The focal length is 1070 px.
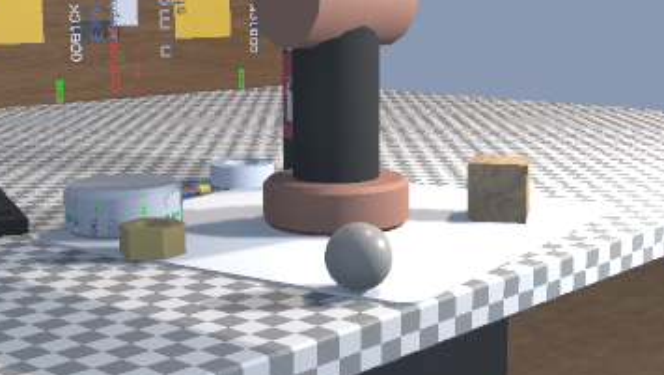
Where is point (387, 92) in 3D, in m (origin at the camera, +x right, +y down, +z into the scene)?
(0.102, -0.176, 1.968)

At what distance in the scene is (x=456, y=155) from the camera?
3.839 ft

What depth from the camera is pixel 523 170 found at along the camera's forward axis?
2.618ft

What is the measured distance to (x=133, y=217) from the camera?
2.479 feet

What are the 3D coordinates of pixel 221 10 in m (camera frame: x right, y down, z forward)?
(-0.206, -0.330, 1.991)

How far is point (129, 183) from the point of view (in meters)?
0.784

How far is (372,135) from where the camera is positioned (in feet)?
2.584

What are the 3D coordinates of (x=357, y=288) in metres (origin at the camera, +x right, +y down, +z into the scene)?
(0.015, 0.057, 0.612)

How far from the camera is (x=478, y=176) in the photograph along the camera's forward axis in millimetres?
807

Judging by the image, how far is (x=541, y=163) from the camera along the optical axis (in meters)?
1.114

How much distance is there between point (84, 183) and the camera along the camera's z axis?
785 mm

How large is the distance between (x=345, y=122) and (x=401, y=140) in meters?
0.529

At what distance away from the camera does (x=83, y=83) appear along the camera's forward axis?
5.896 feet
